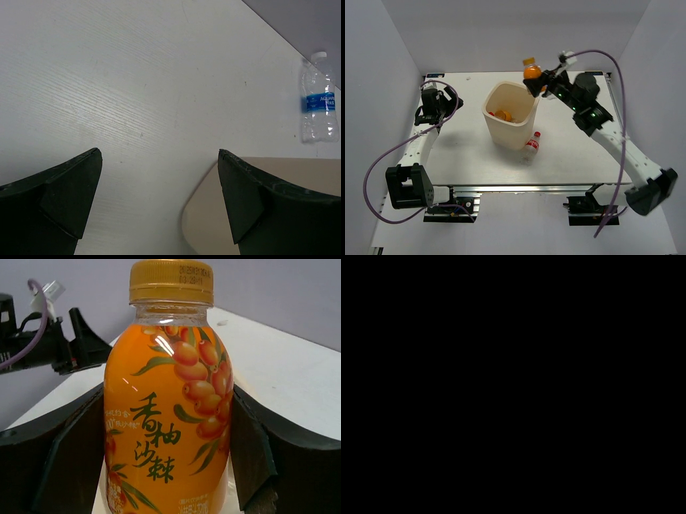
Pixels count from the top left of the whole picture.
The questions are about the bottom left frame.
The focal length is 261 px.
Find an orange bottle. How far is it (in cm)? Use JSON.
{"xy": [167, 394], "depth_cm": 10.0}
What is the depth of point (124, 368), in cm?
10.6
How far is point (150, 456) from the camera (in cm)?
10.3
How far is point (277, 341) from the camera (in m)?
0.676
